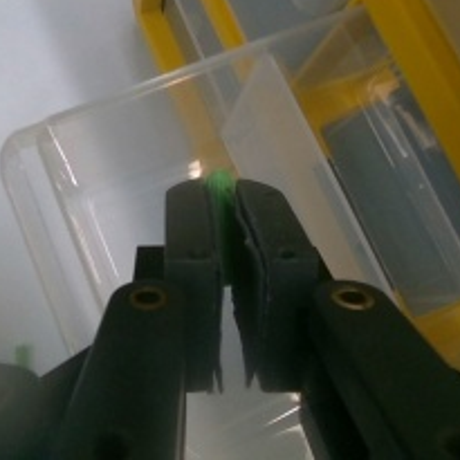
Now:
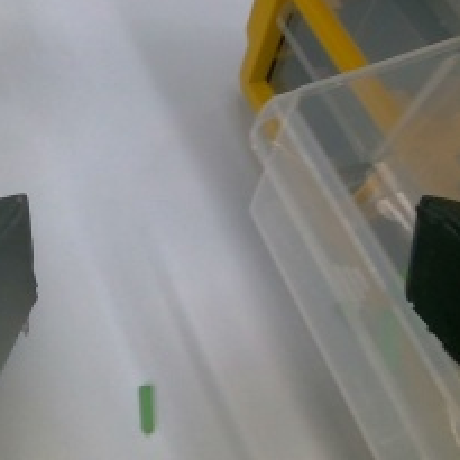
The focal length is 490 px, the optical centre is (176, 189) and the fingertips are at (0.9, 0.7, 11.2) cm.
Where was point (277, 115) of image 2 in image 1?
[18, 149]
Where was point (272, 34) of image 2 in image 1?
out of view
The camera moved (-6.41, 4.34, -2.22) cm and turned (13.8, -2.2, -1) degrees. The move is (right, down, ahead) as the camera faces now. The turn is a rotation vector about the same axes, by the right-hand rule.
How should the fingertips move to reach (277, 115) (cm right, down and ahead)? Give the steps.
In image 1: (18, 149)
Lens distortion: small
Corrected for the turn = (18, 149) rotated by (-13.8, 2.2, 1) degrees = (37, 265)
Shift in x = 37 - 277 = -240 px
Pixels from centre = 37 - 176 = -139 px
Depth = (focal length × move right - pixels from centre × move ahead) / shift = (490 × (-6.41) - (-139) × (-2.22)) / (-240) = (-3140.9 - 308.58) / (-240) = -3449.48 / (-240) = 14.4 cm
Right of the camera = (x - centre x) × depth / focal length = (277 - 176) × 14.4 / 490 = 3.0 cm
Down from the camera = (y - centre y) × depth / focal length = (115 - 189) × 14.4 / 490 = -2.2 cm
From the fingertips = (right, down, depth) - fingertips = (3.0, -2.2, 14.4) - (0.9, 0.7, 11.2) = (2.1, -2.9, 3.2) cm
If I closed now, would that point be between the fingertips? no
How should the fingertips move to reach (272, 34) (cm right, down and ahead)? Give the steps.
In image 1: out of view, so can't triangulate
Estimated depth ≈ 33.2 cm
Right of the camera = (x - centre x) × depth / focal length = (272 - 176) × 33.2 / 490 = 6.5 cm
Down from the camera = (y - centre y) × depth / focal length = (34 - 189) × 33.2 / 490 = -10.5 cm
From the fingertips = (right, down, depth) - fingertips = (6.5, -10.5, 33.2) - (0.9, 0.7, 11.2) = (5.6, -11.2, 22.0) cm
If I closed now, would that point be between the fingertips? no
